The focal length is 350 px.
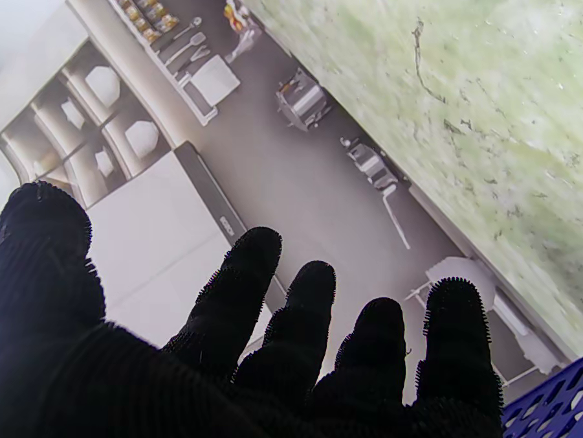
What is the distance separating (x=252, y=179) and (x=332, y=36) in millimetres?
398

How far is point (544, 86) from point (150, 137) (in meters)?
0.756

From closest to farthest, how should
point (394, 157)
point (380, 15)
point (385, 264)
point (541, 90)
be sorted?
1. point (541, 90)
2. point (380, 15)
3. point (394, 157)
4. point (385, 264)

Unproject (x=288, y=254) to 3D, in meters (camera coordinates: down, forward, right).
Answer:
(0.074, 0.738, -0.008)

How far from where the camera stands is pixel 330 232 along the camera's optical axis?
2.400ft

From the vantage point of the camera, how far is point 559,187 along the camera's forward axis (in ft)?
0.826

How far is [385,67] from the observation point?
34.8 centimetres

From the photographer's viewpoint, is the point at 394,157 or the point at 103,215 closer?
the point at 394,157

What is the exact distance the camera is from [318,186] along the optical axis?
2.442 feet

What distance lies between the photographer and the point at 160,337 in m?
0.750

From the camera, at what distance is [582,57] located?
18.1 centimetres

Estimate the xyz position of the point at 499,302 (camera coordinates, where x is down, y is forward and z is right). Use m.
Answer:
(0.107, 0.488, 0.266)

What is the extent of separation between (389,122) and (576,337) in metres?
0.277

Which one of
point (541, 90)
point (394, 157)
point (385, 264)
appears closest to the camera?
point (541, 90)

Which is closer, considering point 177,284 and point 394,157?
point 394,157

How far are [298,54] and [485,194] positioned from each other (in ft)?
1.162

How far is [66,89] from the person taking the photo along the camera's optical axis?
81.9 cm

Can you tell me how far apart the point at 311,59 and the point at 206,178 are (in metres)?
0.358

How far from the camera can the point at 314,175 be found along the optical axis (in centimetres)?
74.2

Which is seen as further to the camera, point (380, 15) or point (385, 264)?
point (385, 264)

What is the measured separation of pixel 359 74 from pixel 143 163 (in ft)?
1.858

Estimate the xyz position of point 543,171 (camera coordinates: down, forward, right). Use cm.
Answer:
(-3.1, 25.6, 16.6)

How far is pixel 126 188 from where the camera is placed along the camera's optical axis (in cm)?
78.5
